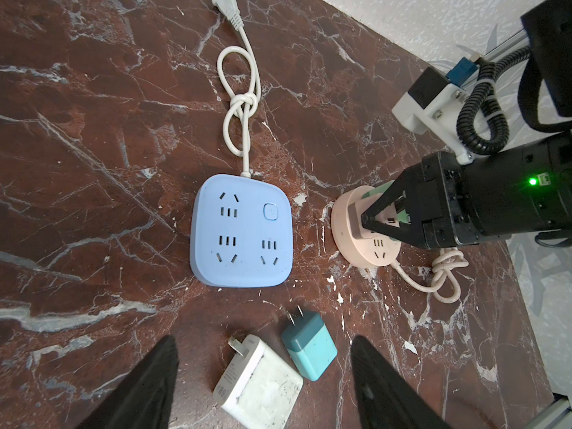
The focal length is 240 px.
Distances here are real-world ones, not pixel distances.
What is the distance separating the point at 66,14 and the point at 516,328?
2.702ft

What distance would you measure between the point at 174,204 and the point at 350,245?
20.5 centimetres

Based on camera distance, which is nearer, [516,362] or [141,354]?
[141,354]

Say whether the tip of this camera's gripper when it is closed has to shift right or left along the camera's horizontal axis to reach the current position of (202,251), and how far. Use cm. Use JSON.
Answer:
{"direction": "left", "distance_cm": 6.3}

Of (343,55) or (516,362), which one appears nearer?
(343,55)

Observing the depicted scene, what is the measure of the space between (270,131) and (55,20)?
0.231m

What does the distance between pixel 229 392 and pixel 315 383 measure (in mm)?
109

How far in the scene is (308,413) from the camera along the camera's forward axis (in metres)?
0.246

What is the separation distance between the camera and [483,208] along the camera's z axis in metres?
0.186

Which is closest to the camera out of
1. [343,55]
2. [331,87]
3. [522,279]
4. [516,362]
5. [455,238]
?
[455,238]

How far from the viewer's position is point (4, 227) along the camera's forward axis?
0.517ft

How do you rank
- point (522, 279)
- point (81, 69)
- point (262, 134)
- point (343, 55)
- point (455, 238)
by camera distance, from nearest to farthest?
point (455, 238), point (81, 69), point (262, 134), point (343, 55), point (522, 279)

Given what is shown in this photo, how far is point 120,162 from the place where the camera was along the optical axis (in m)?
0.208

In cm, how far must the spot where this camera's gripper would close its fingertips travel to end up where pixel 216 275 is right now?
11.8

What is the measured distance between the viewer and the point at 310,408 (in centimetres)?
24.7

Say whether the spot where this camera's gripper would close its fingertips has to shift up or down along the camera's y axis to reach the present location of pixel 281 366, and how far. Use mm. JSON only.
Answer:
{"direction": "down", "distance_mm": 73}

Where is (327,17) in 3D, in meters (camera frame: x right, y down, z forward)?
(0.073, -0.335, 0.444)

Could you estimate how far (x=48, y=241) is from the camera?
0.555ft

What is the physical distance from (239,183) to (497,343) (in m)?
0.536

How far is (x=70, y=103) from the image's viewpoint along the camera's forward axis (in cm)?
19.8

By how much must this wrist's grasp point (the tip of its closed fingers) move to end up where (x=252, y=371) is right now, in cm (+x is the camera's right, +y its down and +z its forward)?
(-2.0, 7.0, 10.2)

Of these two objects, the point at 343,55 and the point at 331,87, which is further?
the point at 343,55

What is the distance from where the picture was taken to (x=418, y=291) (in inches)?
15.14

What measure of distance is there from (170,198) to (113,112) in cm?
9.3

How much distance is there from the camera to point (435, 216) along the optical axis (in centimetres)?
18.9

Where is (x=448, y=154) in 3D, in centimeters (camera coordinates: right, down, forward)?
(12.3, -4.3, 19.6)

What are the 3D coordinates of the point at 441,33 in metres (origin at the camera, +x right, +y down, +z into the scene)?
(0.362, -0.397, 0.597)
